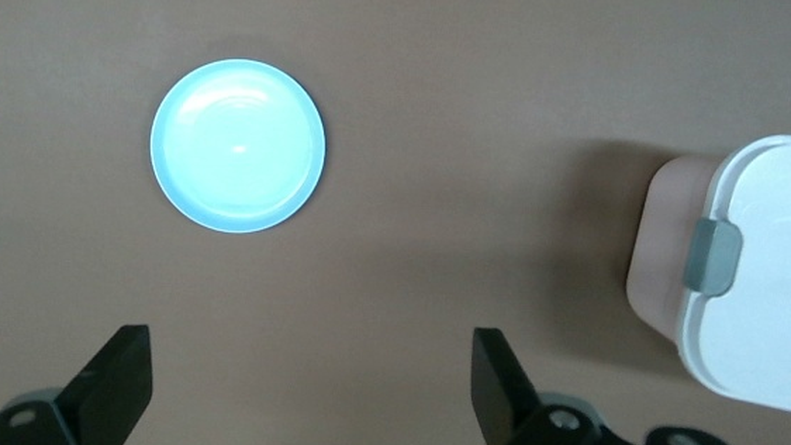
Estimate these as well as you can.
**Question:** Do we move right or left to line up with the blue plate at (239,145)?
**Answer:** Left

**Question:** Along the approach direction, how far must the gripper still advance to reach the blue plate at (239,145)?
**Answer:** 43.2 cm

